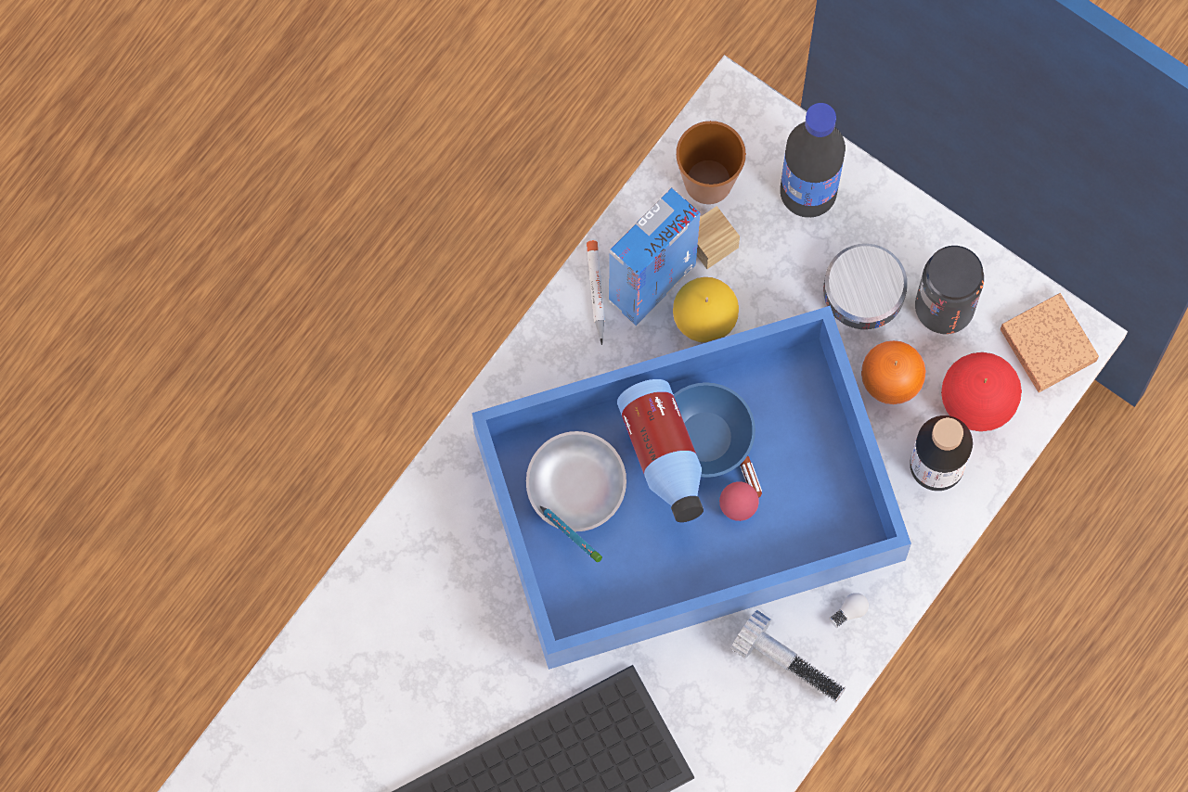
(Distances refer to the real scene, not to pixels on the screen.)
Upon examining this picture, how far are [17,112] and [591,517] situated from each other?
141.8 cm

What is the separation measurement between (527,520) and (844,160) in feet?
1.668

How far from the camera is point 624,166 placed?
5135mm

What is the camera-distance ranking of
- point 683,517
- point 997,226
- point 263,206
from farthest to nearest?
point 263,206
point 997,226
point 683,517

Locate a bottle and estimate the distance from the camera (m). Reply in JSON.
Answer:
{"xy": [941, 453], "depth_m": 3.983}

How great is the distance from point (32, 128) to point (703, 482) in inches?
55.88

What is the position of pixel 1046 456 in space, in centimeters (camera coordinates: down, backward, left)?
(7.7, -503.4, -57.0)

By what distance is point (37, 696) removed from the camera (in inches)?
194.98

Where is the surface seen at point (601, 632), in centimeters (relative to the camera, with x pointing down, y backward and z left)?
(23.4, -397.0, -0.8)

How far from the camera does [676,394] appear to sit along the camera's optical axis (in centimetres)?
407.0

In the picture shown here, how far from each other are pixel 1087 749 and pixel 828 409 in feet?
3.290

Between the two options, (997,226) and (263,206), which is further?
(263,206)

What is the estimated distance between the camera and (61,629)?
195.86 inches

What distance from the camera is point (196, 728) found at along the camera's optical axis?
4942 millimetres

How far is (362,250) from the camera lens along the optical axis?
5.105 m

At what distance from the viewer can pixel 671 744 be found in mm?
4002

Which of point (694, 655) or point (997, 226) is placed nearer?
point (694, 655)

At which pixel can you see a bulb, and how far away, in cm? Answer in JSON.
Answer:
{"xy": [850, 609], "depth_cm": 403.0}

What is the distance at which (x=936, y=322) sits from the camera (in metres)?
4.090
